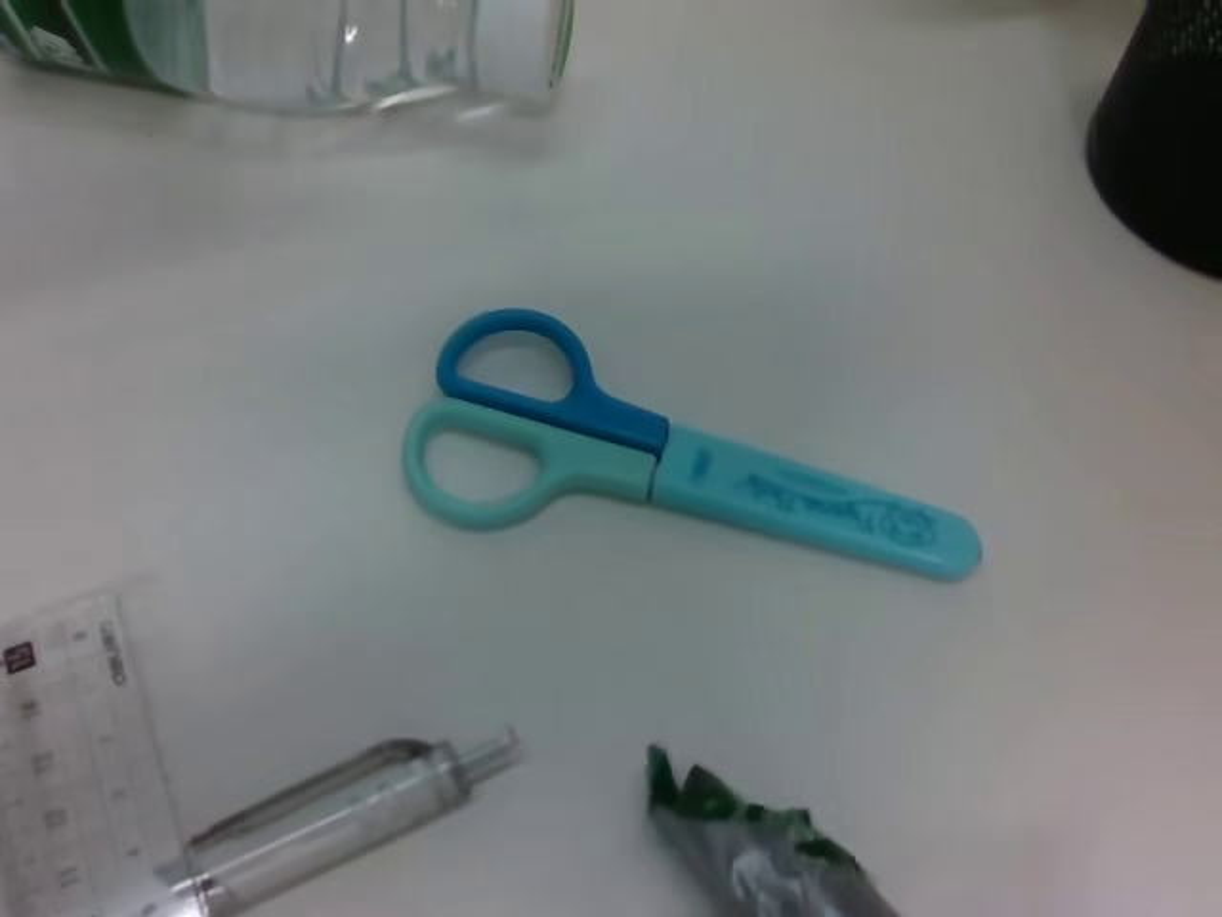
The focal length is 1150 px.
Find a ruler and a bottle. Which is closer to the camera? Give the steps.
Ruler: pixel (77, 730), depth ≈ 20.5 cm
Bottle: pixel (346, 46), depth ≈ 29.3 cm
Depths: 20.5 < 29.3
Answer: ruler
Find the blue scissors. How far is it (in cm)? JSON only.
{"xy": [669, 453], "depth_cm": 24.7}
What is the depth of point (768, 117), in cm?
31.3
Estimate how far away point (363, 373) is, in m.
0.263
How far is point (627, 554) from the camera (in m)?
0.242
